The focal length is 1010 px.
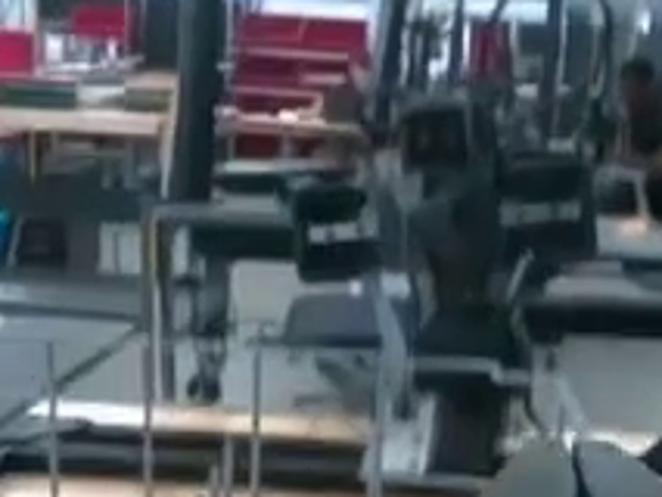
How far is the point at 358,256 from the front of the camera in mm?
630

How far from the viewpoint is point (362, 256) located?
2.066 ft

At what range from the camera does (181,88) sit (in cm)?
129.2

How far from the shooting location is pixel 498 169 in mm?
609

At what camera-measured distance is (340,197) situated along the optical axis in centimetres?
63.2

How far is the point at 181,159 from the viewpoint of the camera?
130.2 centimetres

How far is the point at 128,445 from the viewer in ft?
2.60

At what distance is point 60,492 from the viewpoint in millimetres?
717

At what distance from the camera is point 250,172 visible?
1.33m
